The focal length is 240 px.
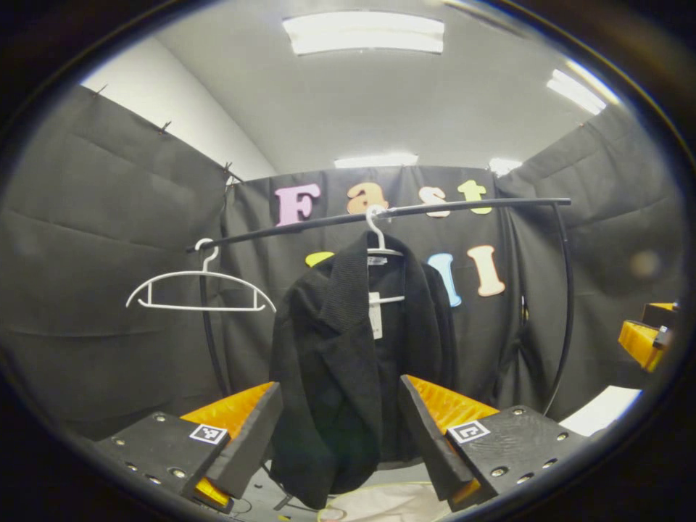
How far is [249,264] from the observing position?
121.6 cm

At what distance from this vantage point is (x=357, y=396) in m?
0.289

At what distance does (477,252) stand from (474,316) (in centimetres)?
37.1

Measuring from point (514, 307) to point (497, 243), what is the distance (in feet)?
1.295

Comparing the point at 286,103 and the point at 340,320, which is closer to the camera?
the point at 340,320

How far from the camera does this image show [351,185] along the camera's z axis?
1.322m

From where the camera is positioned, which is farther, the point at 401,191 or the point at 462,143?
the point at 462,143

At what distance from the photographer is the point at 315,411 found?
0.973ft

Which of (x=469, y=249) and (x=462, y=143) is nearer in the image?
(x=469, y=249)

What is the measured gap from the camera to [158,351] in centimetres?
67.1

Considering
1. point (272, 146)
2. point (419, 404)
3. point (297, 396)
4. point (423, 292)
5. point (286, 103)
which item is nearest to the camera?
point (419, 404)

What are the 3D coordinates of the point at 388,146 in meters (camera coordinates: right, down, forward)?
(0.484, -1.503, 2.351)

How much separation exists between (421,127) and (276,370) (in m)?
2.604

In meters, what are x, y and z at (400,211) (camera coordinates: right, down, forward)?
(0.105, -0.112, 0.444)

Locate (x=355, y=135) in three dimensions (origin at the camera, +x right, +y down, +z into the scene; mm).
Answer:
(98, -1556, 2206)

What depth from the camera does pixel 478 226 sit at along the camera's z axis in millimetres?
1124

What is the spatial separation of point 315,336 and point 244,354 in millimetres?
988

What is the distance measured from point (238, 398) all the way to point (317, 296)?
23.0 cm

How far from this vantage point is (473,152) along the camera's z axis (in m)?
2.191

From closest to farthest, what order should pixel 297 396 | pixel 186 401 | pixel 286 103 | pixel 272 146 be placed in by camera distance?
pixel 297 396
pixel 186 401
pixel 286 103
pixel 272 146

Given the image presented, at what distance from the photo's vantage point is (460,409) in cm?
9.2

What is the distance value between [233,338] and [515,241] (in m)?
1.642

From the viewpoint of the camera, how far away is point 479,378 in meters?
0.882
